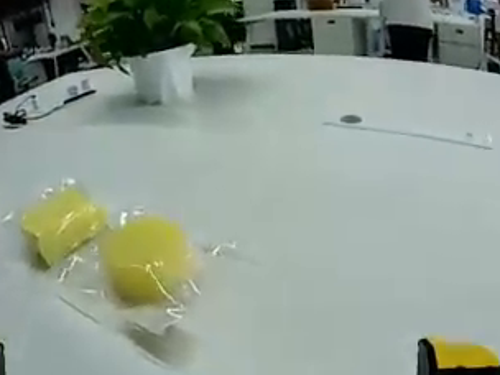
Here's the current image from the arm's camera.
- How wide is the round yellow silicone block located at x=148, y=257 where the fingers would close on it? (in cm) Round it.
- The round yellow silicone block located at x=148, y=257: about 8 cm.
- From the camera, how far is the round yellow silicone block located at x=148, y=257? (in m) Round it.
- About 0.28 m from the camera.
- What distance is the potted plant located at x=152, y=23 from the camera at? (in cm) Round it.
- That's 63 cm.
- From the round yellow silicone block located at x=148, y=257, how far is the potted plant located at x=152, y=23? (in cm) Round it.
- About 53 cm, straight-line.
